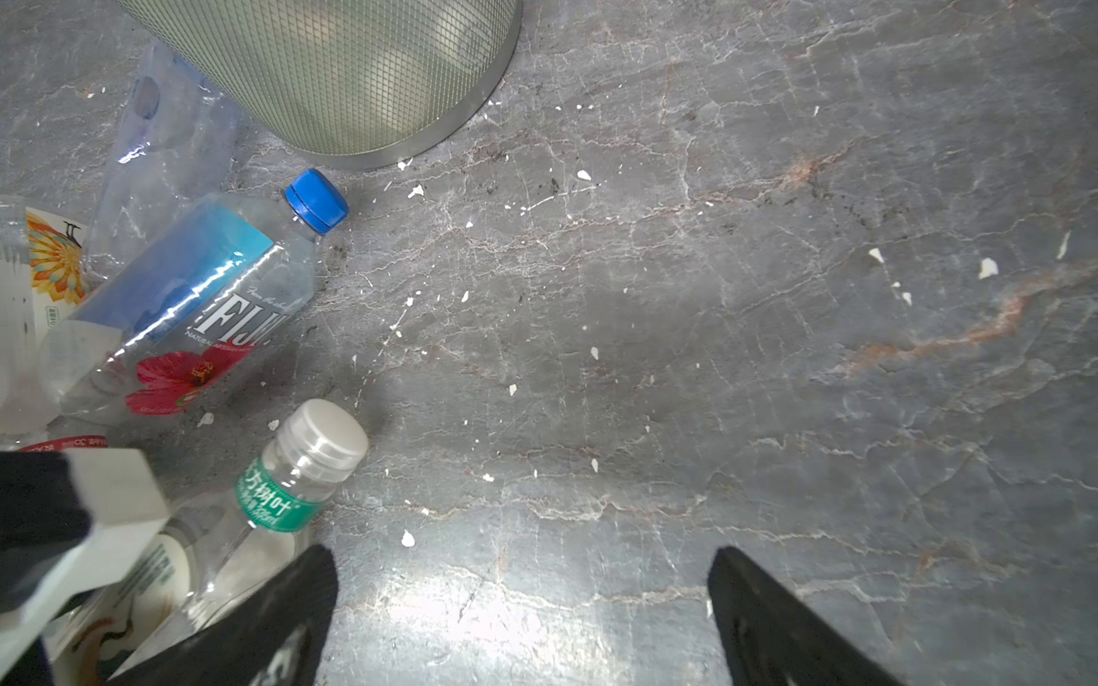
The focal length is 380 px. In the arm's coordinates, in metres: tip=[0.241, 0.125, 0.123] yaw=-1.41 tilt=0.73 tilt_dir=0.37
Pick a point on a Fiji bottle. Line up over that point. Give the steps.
Fiji bottle: at (197, 310)
Spot straight below the gripper: (562, 497)
Gap right in the picture ≈ -0.185 m
Gap up in the picture ≈ 0.092 m
Picture right, in the arm's axes = (cos(yaw), sin(yaw)) = (cos(-1.41), sin(-1.41)) = (0.160, -0.987)
Picture up, in the arm's axes = (-sin(yaw), cos(yaw)) = (0.987, 0.160)
Move = gap right × picture right + gap up × picture up = -0.185 × (0.160, -0.987) + 0.092 × (0.987, 0.160) = (0.061, 0.197) m
Goal = tip + move = (0.241, 0.125) + (0.061, 0.197) = (0.302, 0.322) m
Distance to move = √(0.061² + 0.197²) = 0.206 m
Lined up before moving (within 0.02 m)? 0.206 ≥ 0.02, so no
